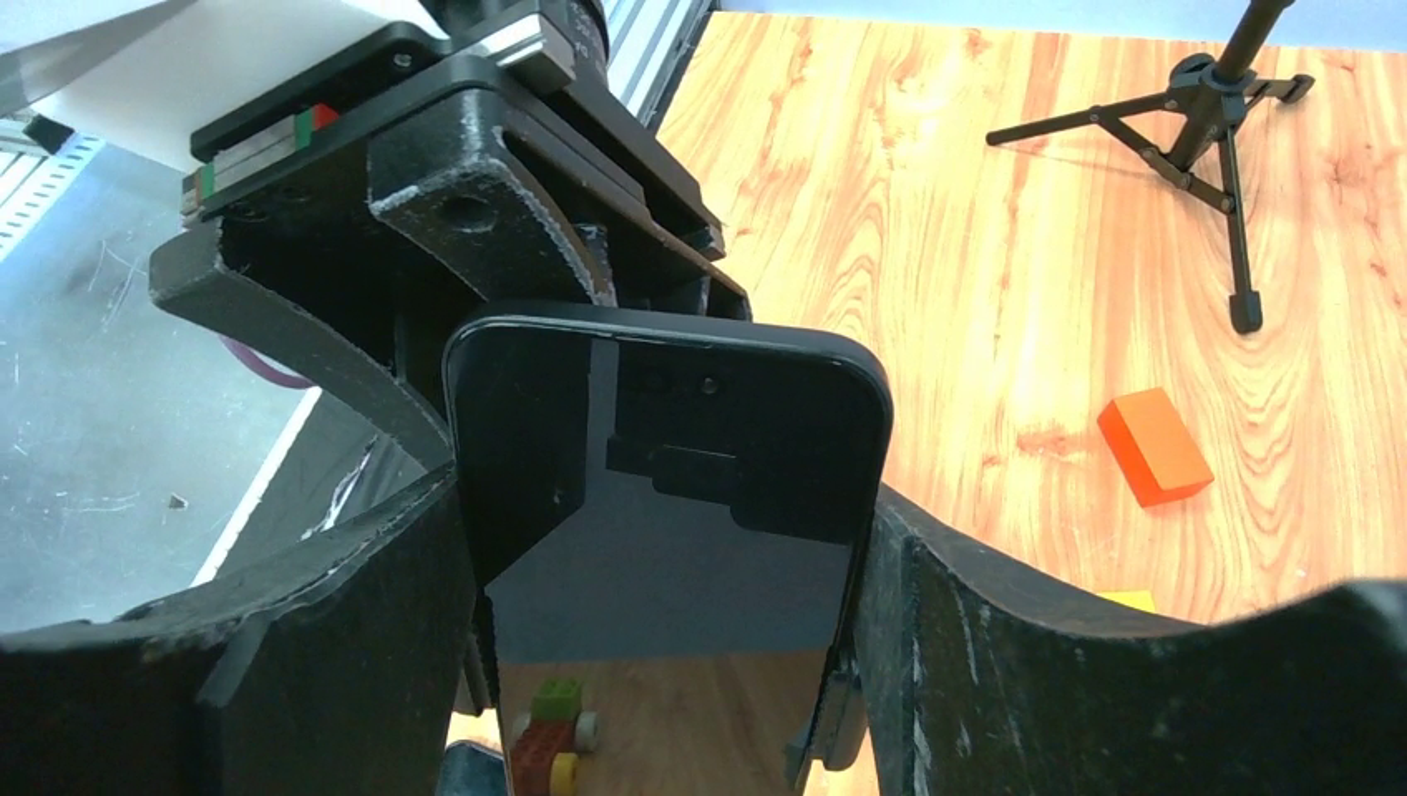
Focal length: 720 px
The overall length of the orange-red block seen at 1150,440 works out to 5 cm.
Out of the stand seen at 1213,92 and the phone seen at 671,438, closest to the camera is the phone.
